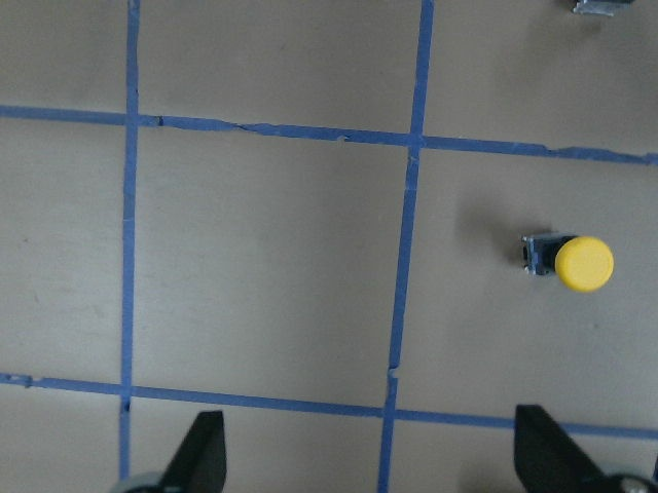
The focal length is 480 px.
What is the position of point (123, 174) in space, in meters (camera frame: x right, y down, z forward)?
(-0.179, -0.063, 0.412)

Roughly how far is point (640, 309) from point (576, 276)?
130 mm

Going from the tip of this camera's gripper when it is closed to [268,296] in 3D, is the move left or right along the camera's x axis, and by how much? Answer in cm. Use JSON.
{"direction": "left", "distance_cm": 6.7}

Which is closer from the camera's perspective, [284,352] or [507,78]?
[507,78]

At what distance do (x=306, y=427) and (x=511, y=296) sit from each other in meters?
0.22

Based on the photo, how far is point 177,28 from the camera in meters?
0.39

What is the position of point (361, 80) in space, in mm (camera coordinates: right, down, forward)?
(25, -137, 393)

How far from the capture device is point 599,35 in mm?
379

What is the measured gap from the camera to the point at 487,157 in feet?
1.30

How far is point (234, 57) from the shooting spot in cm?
39.5

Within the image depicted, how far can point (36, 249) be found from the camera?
425 mm

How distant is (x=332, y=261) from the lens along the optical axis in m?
0.41

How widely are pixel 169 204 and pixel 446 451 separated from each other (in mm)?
330

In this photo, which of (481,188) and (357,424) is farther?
(357,424)

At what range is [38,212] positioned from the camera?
1.378ft

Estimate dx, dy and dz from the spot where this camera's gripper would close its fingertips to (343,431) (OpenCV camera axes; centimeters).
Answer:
(0.0, 11.1, 27.4)

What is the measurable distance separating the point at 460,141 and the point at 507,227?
8.3cm

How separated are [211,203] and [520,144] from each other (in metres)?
0.26

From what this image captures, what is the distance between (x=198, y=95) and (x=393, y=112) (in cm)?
16.3

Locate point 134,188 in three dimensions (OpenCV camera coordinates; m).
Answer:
(-0.170, -0.050, 0.413)

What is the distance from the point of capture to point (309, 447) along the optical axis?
0.44m

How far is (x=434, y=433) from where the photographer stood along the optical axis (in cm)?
43.0

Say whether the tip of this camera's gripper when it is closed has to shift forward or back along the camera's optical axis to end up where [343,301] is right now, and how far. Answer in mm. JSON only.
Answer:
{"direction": "forward", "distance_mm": 258}

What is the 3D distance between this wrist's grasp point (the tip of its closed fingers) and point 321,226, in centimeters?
26.2

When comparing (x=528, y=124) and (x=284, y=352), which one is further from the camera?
(x=284, y=352)
